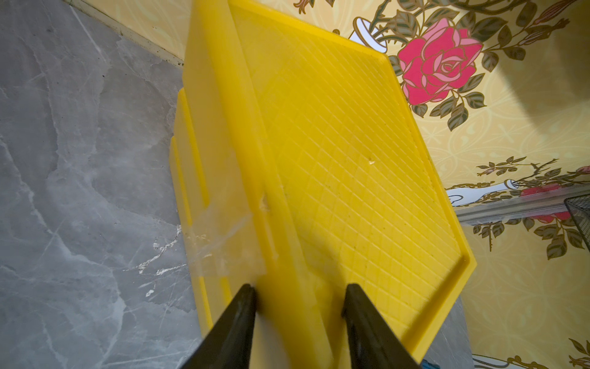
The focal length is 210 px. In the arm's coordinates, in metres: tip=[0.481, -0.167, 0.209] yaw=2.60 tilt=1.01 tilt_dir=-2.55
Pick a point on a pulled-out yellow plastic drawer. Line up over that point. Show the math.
Pulled-out yellow plastic drawer: at (314, 206)
Where the gripper would land: (296, 295)
Offset right in the picture ≈ 0.009 m
Offset up in the picture ≈ 0.041 m
Picture right, in the arm's axes = (cos(yaw), sin(yaw)) = (cos(2.60), sin(2.60)) = (-0.857, 0.516)
Picture up, in the arm's axes = (-sin(yaw), cos(yaw)) = (-0.516, -0.857)
Move = offset right * picture right + offset up * picture up = 0.009 * (-0.857, 0.516) + 0.041 * (-0.516, -0.857) = (-0.029, -0.030) m
New position = tip + move = (0.481, -0.167) + (-0.029, -0.030) = (0.452, -0.197) m
Distance to move = sqrt((-0.029)^2 + (-0.030)^2) = 0.042 m
Lined up already (within 0.02 m)? 0.042 >= 0.02, so no
